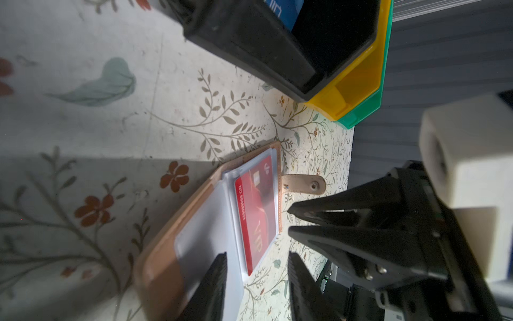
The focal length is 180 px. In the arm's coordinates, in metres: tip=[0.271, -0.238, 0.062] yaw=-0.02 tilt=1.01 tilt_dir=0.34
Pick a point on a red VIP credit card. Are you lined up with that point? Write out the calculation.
Red VIP credit card: at (253, 184)
Where the gripper would land, going straight down: (214, 241)
Error right in the image ≈ 0.044 m
Error up in the image ≈ 0.024 m
Image right, in the arm's axes = (cos(yaw), sin(yaw)) = (cos(-0.02), sin(-0.02)) = (1.000, -0.020)
Image up, in the arm's axes = (-sin(yaw), cos(yaw)) = (0.020, 1.000)
Move = error right × image right + error up × image up = 0.044 × (1.000, -0.020) + 0.024 × (0.020, 1.000) = (0.044, 0.023) m
Goal = tip + move = (0.271, -0.238) + (0.044, 0.023) = (0.315, -0.215) m
Length of the move = √(0.044² + 0.023²) = 0.050 m
Lined up (within 0.02 m)? 0.050 ≥ 0.02, so no
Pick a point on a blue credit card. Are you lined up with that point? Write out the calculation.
Blue credit card: at (287, 16)
Where the gripper would land, going straight down: (214, 241)
Error right in the image ≈ 0.070 m
Error up in the image ≈ 0.145 m
Image right, in the arm's axes = (cos(yaw), sin(yaw)) = (cos(-0.02), sin(-0.02)) = (1.000, -0.020)
Image up, in the arm's axes = (-sin(yaw), cos(yaw)) = (0.020, 1.000)
Move = error right × image right + error up × image up = 0.070 × (1.000, -0.020) + 0.145 × (0.020, 1.000) = (0.073, 0.144) m
Goal = tip + move = (0.271, -0.238) + (0.073, 0.144) = (0.344, -0.094) m
Length of the move = √(0.073² + 0.144²) = 0.161 m
Lined up (within 0.02 m)? 0.161 ≥ 0.02, so no
